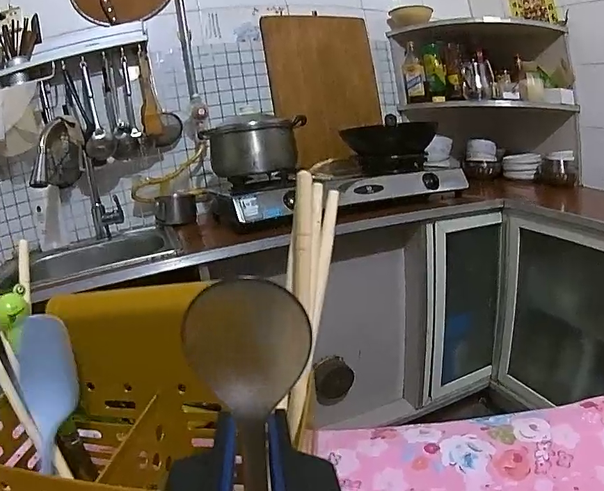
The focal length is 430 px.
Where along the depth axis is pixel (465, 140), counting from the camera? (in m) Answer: 1.732 meters
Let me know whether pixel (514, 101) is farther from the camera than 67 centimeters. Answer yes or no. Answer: Yes
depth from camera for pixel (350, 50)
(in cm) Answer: 154.4 centimeters
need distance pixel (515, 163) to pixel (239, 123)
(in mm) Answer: 1161 millimeters
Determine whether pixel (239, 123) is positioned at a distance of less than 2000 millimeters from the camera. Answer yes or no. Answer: Yes
